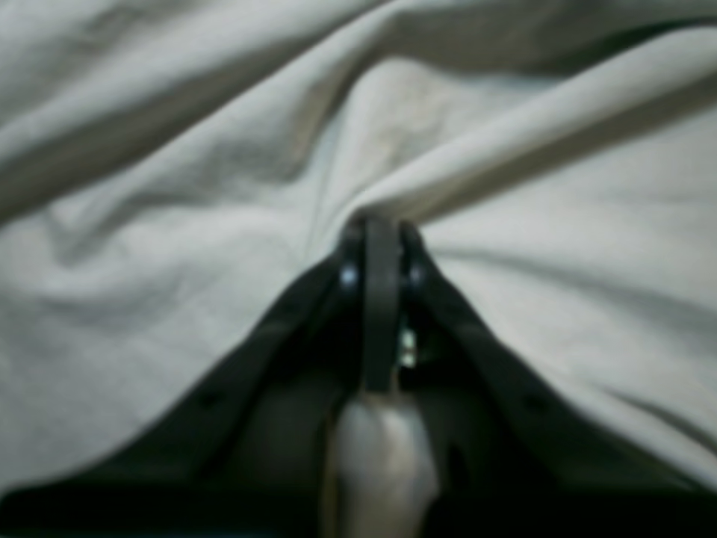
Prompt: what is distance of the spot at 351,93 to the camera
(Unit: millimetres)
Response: 117

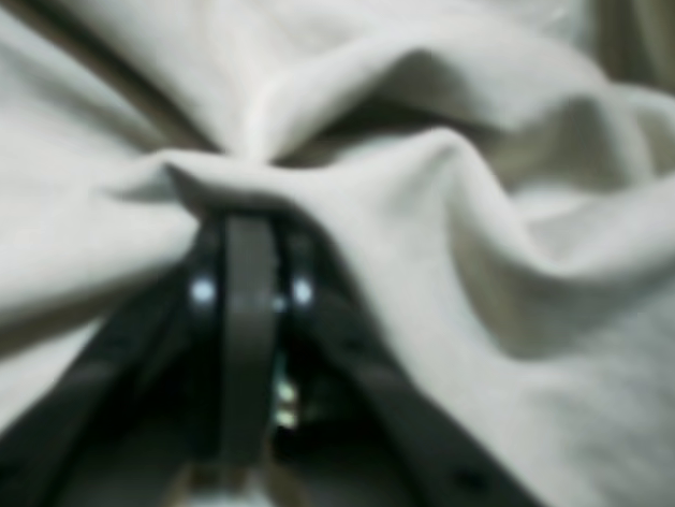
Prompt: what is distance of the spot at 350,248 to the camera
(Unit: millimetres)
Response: 111

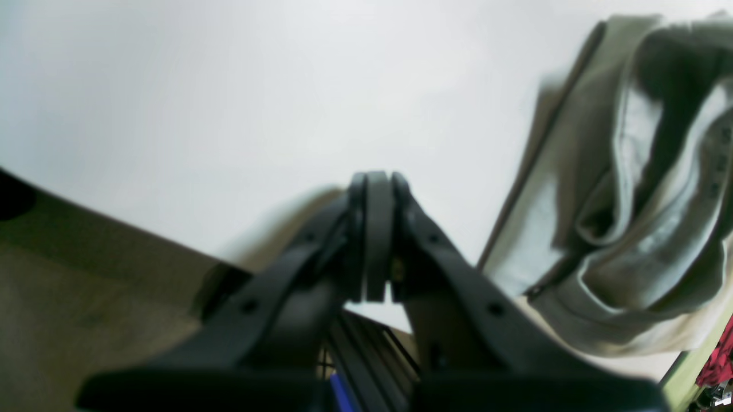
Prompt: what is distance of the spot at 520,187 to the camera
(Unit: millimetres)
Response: 175

